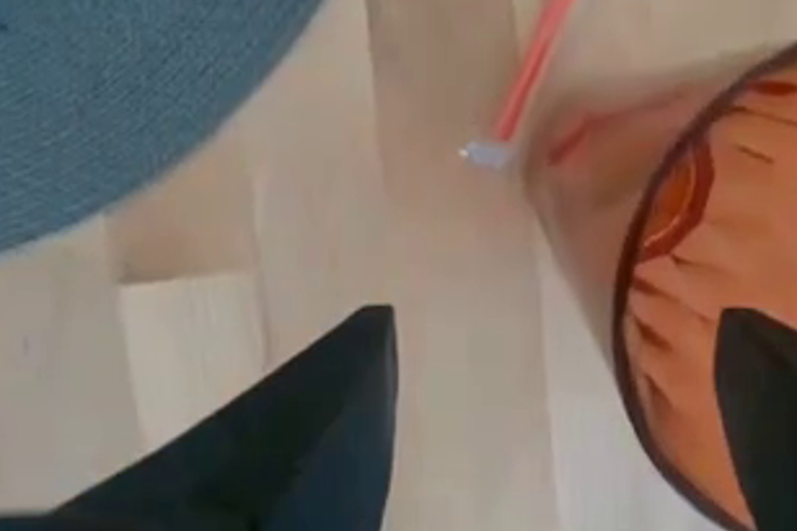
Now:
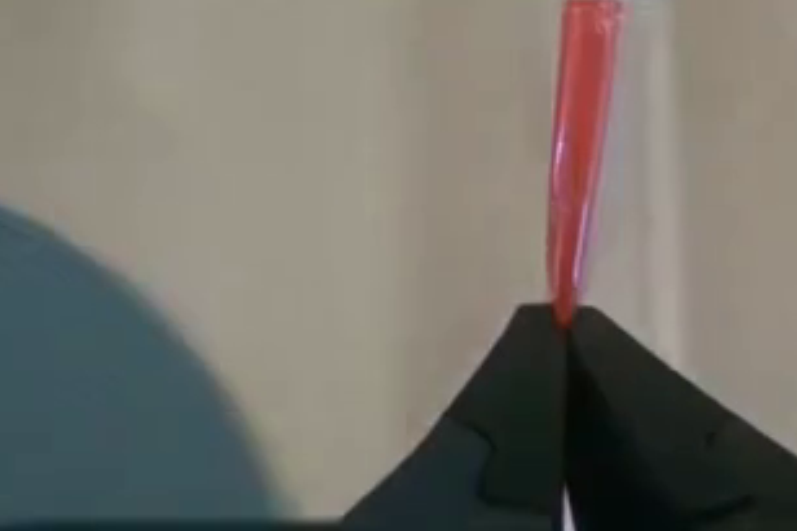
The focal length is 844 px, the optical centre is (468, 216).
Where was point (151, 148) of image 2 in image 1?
out of view
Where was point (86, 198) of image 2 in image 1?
out of view
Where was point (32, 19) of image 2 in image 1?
out of view
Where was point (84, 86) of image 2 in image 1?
out of view
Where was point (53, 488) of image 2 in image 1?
out of view
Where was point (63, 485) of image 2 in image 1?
out of view
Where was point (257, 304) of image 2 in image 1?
out of view
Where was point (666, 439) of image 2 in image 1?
on the gripper
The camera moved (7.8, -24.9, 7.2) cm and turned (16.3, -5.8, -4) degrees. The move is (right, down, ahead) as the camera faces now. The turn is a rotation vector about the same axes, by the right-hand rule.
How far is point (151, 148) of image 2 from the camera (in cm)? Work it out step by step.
Same point in image 1: out of view, so can't triangulate
Estimated depth ≈ 25.1 cm
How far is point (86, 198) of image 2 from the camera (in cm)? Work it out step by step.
Same point in image 1: out of view, so can't triangulate
Estimated depth ≈ 24.9 cm
